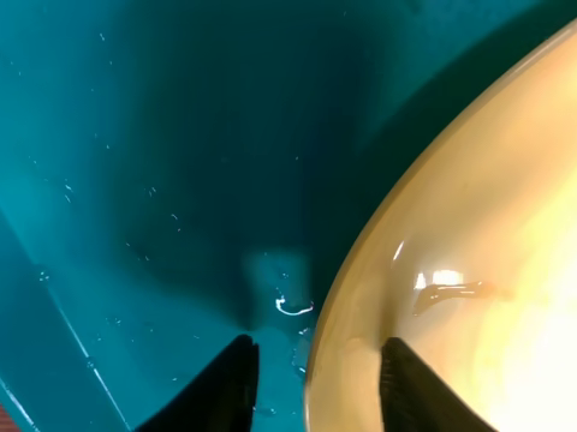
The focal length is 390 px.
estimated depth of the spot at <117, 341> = 113 millimetres
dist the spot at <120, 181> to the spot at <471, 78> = 79 millimetres
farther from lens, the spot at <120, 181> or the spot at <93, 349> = the spot at <93, 349>
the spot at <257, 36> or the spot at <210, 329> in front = the spot at <257, 36>
